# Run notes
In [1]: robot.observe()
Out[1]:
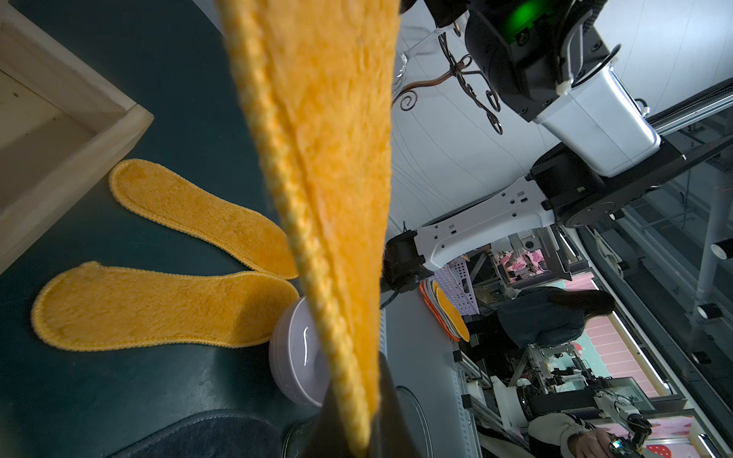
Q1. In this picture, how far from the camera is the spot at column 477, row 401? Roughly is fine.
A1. I'd say 712 mm.

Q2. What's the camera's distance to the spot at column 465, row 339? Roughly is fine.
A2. It's 802 mm away.

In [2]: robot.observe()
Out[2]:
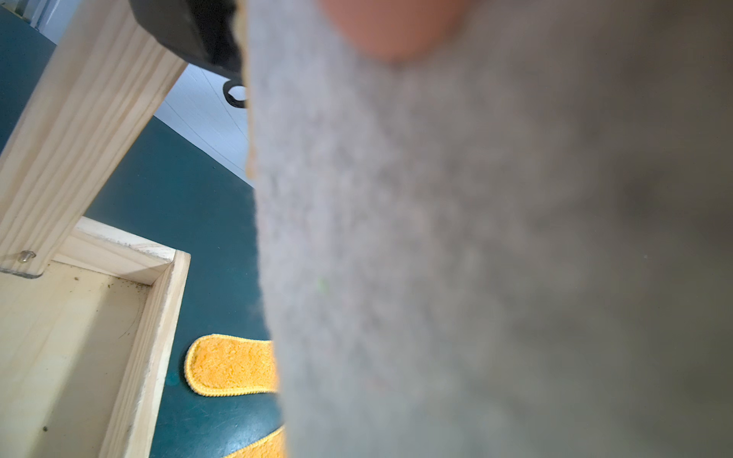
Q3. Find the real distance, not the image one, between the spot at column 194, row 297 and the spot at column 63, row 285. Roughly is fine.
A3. ~111 mm

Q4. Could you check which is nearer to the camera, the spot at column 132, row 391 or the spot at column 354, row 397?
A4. Should be the spot at column 354, row 397.

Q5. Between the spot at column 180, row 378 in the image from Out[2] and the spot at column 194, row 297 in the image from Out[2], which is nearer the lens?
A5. It looks like the spot at column 180, row 378 in the image from Out[2] is nearer.

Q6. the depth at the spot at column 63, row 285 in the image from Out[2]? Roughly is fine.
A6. 224 mm from the camera.

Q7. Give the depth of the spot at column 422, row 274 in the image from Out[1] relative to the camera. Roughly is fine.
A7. That's 455 mm.

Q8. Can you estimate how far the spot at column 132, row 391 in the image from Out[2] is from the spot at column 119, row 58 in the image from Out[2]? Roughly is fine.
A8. 227 mm

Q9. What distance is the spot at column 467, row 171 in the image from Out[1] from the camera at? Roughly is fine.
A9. Its depth is about 704 mm.

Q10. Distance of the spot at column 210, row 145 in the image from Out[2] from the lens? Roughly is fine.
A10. Close to 517 mm.

